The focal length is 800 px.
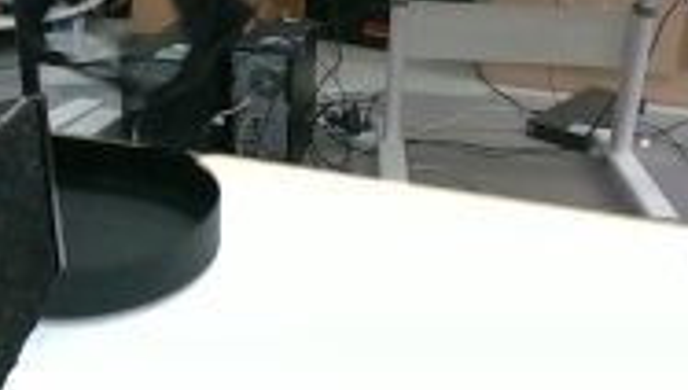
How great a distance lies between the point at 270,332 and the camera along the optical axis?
0.396 meters

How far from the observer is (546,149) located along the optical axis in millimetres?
2259

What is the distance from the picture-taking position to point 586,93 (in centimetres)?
255.9

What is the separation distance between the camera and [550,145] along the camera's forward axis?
2.297 m

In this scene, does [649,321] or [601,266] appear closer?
[649,321]

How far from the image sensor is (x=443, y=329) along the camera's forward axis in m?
0.407

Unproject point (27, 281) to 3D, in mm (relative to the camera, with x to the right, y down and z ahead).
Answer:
(-37, 10, 92)

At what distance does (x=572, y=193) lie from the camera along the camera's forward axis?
201.2 cm

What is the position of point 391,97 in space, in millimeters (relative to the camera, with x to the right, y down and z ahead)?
(117, -245, 1989)

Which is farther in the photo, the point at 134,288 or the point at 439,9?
the point at 439,9

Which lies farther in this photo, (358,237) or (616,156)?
(616,156)

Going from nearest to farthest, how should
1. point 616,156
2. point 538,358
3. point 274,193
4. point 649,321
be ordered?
point 538,358
point 649,321
point 274,193
point 616,156

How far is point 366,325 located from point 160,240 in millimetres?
135

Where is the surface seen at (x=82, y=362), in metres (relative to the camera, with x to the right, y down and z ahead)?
(-0.120, 0.076, 0.367)

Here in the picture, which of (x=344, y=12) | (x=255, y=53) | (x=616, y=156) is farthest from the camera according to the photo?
(x=344, y=12)

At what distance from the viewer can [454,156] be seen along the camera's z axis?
2195 mm

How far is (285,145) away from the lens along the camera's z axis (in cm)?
192.5

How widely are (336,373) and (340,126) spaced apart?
1903 millimetres

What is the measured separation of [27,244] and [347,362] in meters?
0.299

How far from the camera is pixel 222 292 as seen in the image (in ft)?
1.387

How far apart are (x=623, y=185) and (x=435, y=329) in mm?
1699

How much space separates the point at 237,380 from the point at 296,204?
17.3 centimetres

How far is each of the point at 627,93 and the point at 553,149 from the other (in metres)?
0.328
